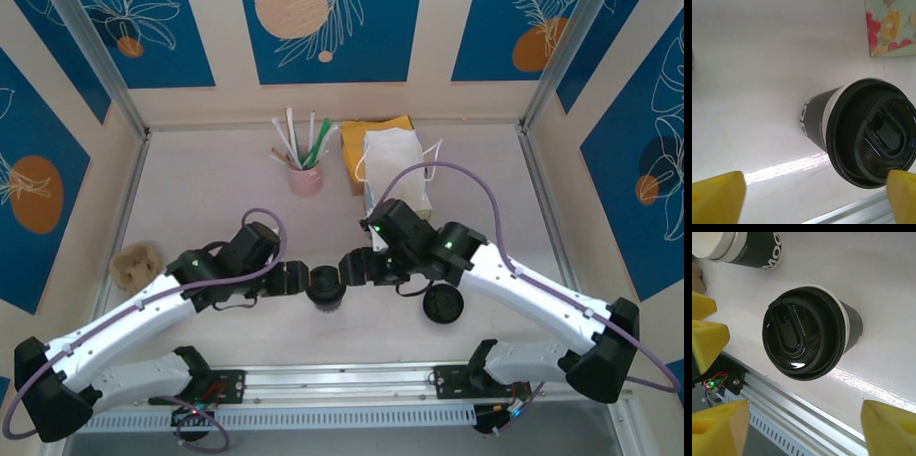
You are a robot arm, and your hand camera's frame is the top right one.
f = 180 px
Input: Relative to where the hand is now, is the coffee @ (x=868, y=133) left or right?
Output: My answer: right.
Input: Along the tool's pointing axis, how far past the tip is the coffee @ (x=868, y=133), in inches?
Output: 1.7 in.
